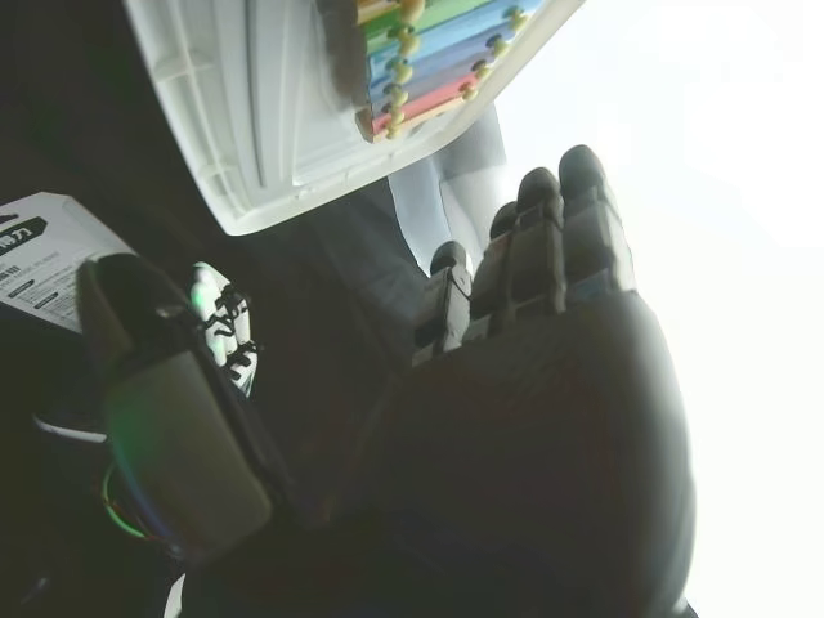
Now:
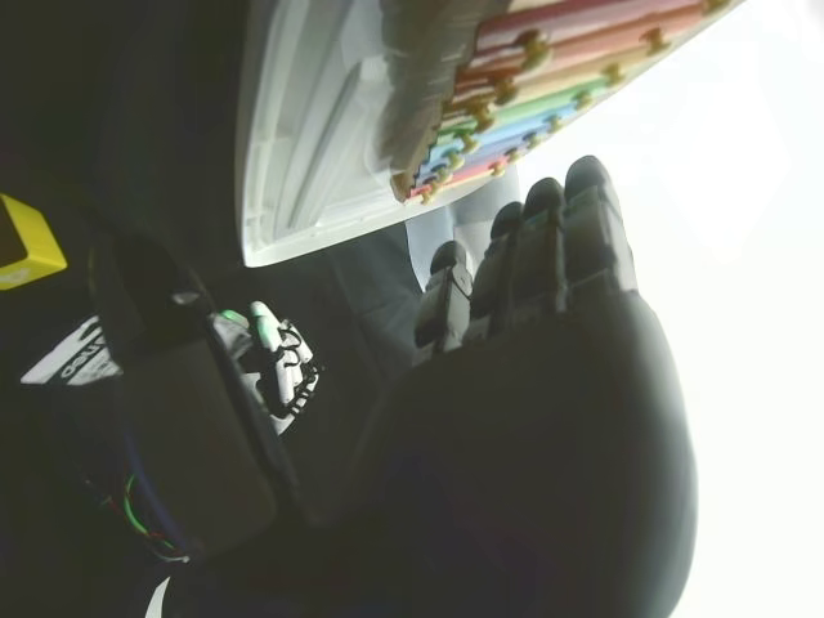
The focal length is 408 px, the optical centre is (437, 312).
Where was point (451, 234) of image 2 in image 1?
[438, 191]
